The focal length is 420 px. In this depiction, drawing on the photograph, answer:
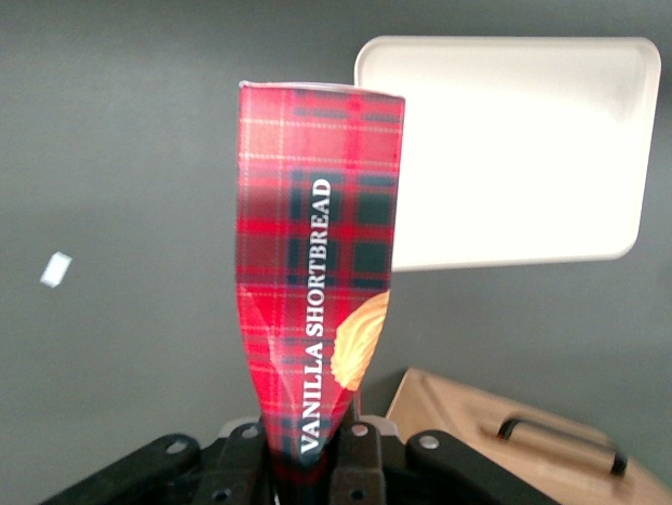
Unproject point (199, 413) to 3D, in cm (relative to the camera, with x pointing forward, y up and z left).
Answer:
(54.7, -21.2, 17.9)

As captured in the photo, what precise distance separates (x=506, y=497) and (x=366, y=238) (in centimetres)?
6.5

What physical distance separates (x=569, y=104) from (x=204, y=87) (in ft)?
1.419

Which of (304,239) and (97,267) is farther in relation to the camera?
(97,267)

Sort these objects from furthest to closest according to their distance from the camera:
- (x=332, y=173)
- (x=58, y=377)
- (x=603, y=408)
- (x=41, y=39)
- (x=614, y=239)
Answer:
(x=603, y=408)
(x=614, y=239)
(x=58, y=377)
(x=41, y=39)
(x=332, y=173)

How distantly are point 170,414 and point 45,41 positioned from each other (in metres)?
0.448

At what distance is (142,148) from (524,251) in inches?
19.01

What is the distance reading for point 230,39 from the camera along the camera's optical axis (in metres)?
0.455

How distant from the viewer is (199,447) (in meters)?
0.117

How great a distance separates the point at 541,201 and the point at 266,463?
524 millimetres

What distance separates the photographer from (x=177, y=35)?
1.473 ft

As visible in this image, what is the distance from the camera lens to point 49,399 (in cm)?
52.0

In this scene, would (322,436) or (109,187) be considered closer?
(322,436)

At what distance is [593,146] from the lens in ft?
1.718

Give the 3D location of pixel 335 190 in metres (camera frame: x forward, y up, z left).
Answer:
(0.103, 0.015, 0.000)

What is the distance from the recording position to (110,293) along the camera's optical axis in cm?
50.0

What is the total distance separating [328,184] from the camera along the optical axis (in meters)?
0.103

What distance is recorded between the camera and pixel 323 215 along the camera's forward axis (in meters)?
0.104

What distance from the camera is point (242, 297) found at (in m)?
0.108

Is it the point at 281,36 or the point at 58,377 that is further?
the point at 58,377

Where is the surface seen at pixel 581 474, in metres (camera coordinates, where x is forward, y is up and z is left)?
(0.415, -0.225, -0.250)

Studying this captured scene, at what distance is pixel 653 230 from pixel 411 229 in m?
0.342

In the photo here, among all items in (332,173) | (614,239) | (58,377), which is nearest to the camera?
(332,173)
